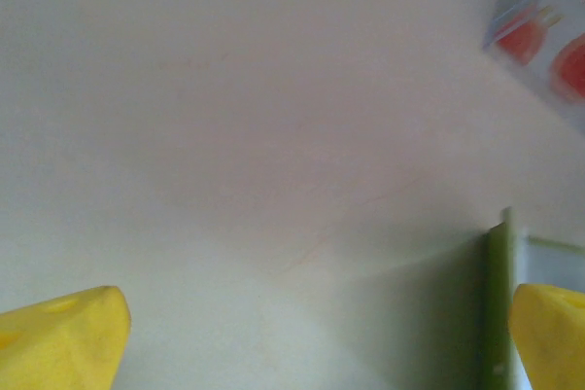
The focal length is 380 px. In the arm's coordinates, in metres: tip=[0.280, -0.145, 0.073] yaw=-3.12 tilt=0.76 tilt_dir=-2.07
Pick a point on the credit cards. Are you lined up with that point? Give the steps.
Credit cards: at (583, 61)
Going straight down, the gripper lands at: (252, 281)
Offset right in the picture ≈ 0.180 m
Offset up in the picture ≈ 0.112 m
Picture right, in the arm's axes = (cos(yaw), sin(yaw)) = (cos(-3.12), sin(-3.12)) = (-1.000, -0.022)
Picture up, in the arm's axes = (-sin(yaw), cos(yaw)) = (0.022, -1.000)
Move = offset right * picture right + offset up * picture up = 0.180 * (-1.000, -0.022) + 0.112 * (0.022, -1.000) = (-0.178, -0.116) m
Target = tip + move = (0.280, -0.145) + (-0.178, -0.116) = (0.102, -0.261) m
Length of the move = sqrt((-0.178)^2 + (-0.116)^2) = 0.212 m
Lined up (within 0.02 m)? 0.212 >= 0.02, so no
